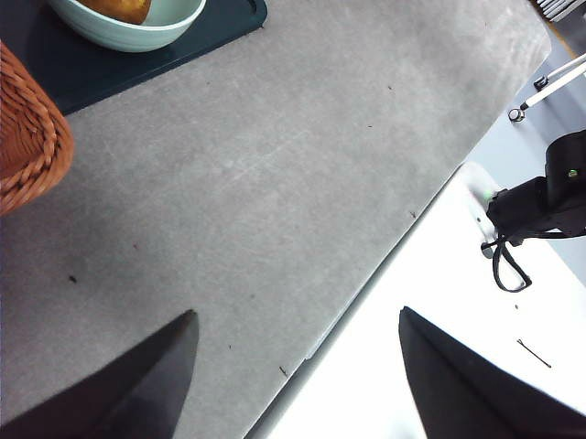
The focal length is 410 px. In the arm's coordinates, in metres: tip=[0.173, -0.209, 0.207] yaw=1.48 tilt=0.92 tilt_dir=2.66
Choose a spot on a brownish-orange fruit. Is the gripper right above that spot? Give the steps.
Brownish-orange fruit: pixel (126, 14)
Spot straight below the gripper: (175, 380)
Error right in the picture ≈ -0.078 m
Error up in the picture ≈ 0.247 m
Picture right, in the arm's axes = (cos(yaw), sin(yaw)) = (cos(1.48), sin(1.48)) = (0.091, 0.996)
Picture up, in the arm's axes = (-sin(yaw), cos(yaw)) = (-0.996, 0.091)
Move = error right × picture right + error up × picture up = -0.078 × (0.091, 0.996) + 0.247 × (-0.996, 0.091) = (-0.253, -0.055) m
Target = tip + move = (0.173, -0.209) + (-0.253, -0.055) = (-0.080, -0.264) m
Length of the move = √((-0.253)² + (-0.055)²) = 0.259 m
Lined up (within 0.02 m)? 0.259 ≥ 0.02, so no
